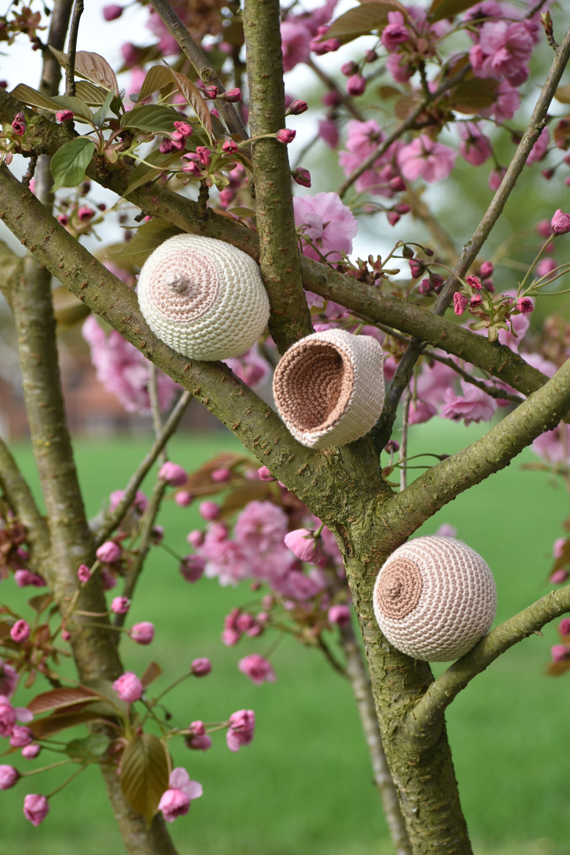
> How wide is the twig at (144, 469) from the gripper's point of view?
I'd put it at 0.8 centimeters.
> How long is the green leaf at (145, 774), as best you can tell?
7.1 centimeters end to end.
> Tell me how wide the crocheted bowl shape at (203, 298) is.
Best guess: 9.3 centimeters.
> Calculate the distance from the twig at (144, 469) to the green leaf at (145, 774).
About 29.4 centimeters apart.
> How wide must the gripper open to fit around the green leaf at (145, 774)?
Something like 3.9 centimeters.
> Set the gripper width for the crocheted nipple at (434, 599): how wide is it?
Roughly 8.5 centimeters.
